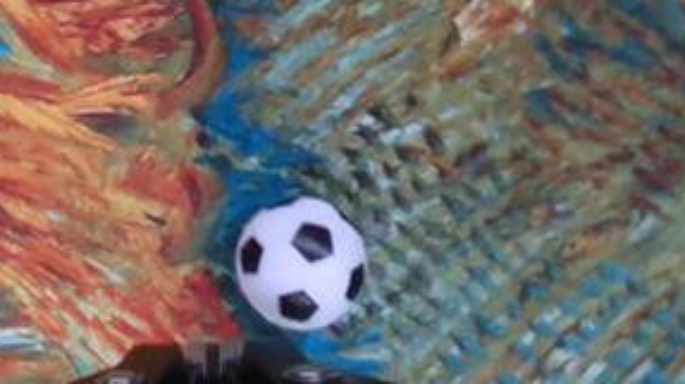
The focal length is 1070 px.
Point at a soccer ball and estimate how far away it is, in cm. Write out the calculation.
Position in the image: (301, 265)
Opposite edges: (254, 218), (347, 311)
Span in the image = √((347 − 254)² + (311 − 218)²) = 132 px
True span ≈ 3.4 cm
Depth = focal length × true span ÷ span in the image = 1070 × 3.4 ÷ 132 = 27.6 cm
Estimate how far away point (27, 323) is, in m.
0.316
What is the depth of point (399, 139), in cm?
30.9
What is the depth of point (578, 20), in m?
0.305
